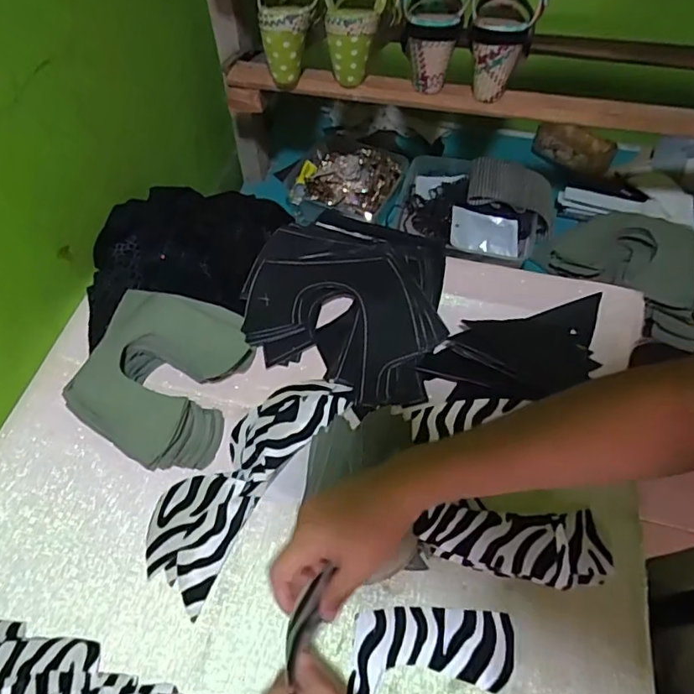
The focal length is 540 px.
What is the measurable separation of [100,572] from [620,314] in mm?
578

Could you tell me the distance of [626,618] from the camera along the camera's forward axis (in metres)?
0.469

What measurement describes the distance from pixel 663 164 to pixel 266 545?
0.854 metres

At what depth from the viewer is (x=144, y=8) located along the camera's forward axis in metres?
0.676

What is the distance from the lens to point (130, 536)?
487mm

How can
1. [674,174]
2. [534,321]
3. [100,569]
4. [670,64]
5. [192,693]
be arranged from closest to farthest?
[192,693] < [100,569] < [534,321] < [670,64] < [674,174]

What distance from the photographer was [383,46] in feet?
2.426

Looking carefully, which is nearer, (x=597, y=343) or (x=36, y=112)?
(x=36, y=112)

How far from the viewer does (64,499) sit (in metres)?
0.504

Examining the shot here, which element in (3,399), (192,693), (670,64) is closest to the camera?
(192,693)

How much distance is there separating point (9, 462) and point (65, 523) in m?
0.091

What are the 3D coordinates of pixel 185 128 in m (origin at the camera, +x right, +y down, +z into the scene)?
(-0.269, -0.361, 0.841)

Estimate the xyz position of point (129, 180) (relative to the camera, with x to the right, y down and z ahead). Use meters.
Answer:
(-0.275, -0.211, 0.643)

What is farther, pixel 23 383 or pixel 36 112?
pixel 23 383

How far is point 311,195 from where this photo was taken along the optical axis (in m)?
0.807

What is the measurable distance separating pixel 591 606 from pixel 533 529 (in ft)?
0.223

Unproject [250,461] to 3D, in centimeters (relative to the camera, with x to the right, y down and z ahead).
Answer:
(-9.3, 10.7, 51.8)

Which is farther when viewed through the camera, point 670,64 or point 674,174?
point 674,174

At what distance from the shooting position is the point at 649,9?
2.780ft

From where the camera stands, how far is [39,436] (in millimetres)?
533

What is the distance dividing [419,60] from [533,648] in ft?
1.938

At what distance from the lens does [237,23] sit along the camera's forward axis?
0.703 meters

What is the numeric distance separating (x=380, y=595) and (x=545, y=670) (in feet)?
0.438
